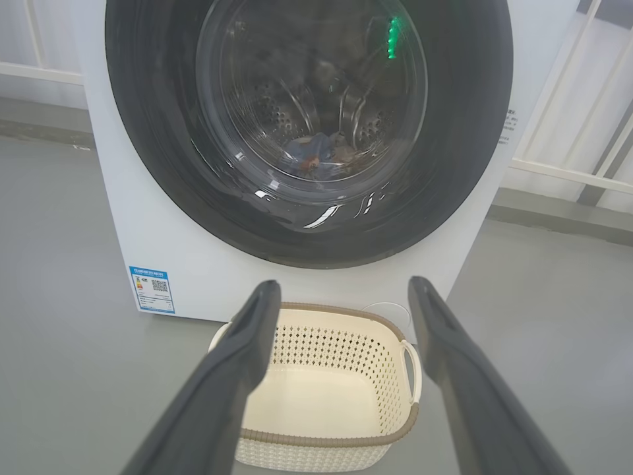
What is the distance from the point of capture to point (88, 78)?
40.9 centimetres

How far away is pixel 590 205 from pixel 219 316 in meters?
1.695

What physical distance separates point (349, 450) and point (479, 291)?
64.6cm

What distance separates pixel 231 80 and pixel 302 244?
248 mm

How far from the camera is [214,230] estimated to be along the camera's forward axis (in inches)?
18.89

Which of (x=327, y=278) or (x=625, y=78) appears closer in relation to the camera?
(x=327, y=278)

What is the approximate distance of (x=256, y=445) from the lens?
37.1cm

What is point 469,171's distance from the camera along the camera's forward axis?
385 mm

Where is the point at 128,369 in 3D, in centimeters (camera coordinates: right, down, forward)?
(-31.4, 22.3, 57.1)

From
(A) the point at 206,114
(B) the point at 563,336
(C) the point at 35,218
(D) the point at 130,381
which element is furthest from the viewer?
(C) the point at 35,218

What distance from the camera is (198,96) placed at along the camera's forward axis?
423 millimetres

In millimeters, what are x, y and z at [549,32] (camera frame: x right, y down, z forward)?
(268, -238, 329)

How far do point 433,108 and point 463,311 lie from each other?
1.875ft

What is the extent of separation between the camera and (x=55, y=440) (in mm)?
471

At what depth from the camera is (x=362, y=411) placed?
1.766 ft

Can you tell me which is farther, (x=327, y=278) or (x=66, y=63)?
(x=66, y=63)

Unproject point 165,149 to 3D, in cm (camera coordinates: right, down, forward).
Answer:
(-19.0, -11.2, 42.5)

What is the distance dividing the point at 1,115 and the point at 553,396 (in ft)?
6.147

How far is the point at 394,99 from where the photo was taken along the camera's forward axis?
410 mm

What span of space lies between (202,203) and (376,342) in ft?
1.179

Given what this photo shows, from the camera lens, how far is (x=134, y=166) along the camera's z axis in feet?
1.548

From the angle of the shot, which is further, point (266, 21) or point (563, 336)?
point (563, 336)

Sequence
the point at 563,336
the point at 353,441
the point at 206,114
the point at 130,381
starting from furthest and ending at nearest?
1. the point at 563,336
2. the point at 130,381
3. the point at 206,114
4. the point at 353,441
